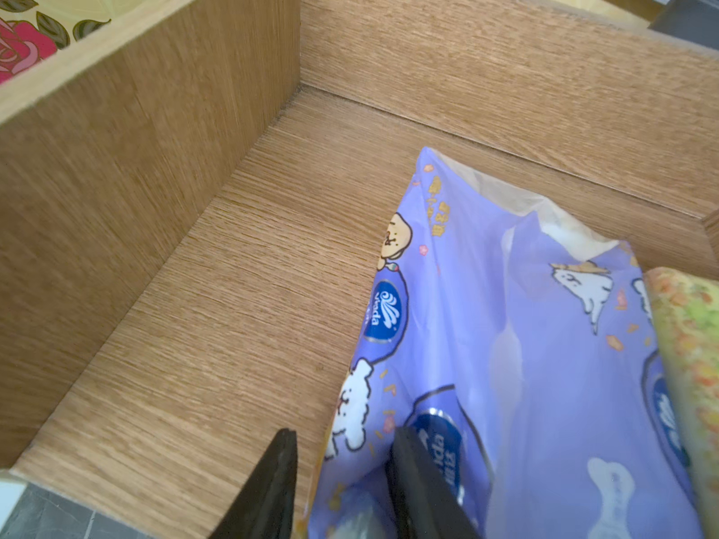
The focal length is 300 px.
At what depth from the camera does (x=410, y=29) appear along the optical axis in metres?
0.18

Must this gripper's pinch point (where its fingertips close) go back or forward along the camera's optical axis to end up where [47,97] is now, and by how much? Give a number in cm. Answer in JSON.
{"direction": "back", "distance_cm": 2.0}

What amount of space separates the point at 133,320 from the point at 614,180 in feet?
0.97

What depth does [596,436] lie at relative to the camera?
0.09m

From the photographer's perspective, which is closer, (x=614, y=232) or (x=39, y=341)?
(x=39, y=341)

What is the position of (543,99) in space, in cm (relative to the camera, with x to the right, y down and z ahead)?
(11.2, -9.8, 19.4)

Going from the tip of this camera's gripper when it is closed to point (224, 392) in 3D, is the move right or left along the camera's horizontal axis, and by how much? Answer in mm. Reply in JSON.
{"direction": "left", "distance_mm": 48}

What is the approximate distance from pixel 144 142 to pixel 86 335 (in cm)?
7.1

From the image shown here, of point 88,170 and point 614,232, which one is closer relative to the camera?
point 88,170

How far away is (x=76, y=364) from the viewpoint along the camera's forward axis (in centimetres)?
10.7

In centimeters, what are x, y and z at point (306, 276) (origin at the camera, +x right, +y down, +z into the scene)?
(-2.7, 0.3, 14.9)

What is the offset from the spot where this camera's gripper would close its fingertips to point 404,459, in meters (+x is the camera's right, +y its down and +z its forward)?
(0.017, -0.005, -0.015)

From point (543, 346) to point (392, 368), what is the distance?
0.05 m

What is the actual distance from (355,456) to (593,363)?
0.268ft

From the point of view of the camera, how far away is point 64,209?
87 millimetres

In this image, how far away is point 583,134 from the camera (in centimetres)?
20.3

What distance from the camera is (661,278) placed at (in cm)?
12.6

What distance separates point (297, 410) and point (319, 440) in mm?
13

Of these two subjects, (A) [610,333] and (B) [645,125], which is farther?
(B) [645,125]

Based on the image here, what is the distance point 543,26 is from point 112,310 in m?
0.25

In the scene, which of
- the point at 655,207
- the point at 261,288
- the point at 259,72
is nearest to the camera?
the point at 261,288

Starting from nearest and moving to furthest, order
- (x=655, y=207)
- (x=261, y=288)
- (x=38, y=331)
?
(x=38, y=331) < (x=261, y=288) < (x=655, y=207)

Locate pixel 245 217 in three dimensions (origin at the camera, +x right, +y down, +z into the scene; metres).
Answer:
(-0.062, -0.026, 0.159)

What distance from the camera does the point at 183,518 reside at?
3.81 inches

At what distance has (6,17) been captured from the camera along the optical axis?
29.9cm

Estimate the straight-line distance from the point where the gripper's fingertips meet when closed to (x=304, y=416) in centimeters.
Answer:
2.9

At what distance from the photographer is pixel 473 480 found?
86mm
